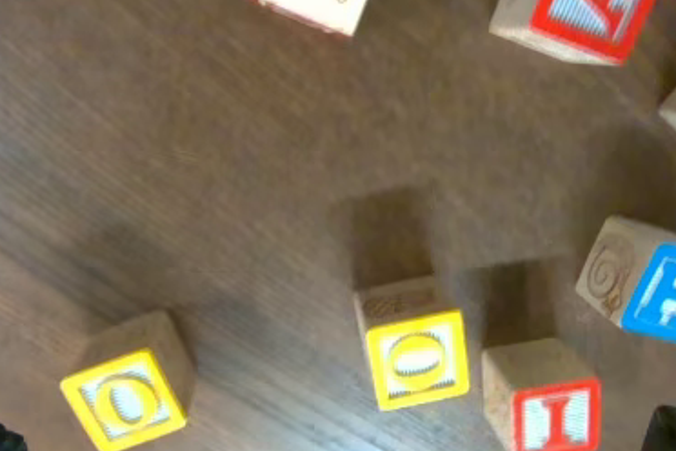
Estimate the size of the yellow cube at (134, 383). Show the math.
Real size ≈ 4.1 cm
Opposite edges: (75, 413), (189, 357)
Size in pixels = √((189 - 75)² + (413 - 357)²) = 127 px
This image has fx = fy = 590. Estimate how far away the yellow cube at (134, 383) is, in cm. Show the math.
Distance = focal length · real size / size in pixels = 590 · 4.1 / 127 = 19.0 cm
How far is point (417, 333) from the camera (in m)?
0.184
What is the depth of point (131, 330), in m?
0.199
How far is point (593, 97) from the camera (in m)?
0.198
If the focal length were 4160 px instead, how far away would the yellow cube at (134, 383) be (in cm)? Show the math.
Distance = focal length · real size / size in pixels = 4160 · 4.1 / 127 = 134.3 cm
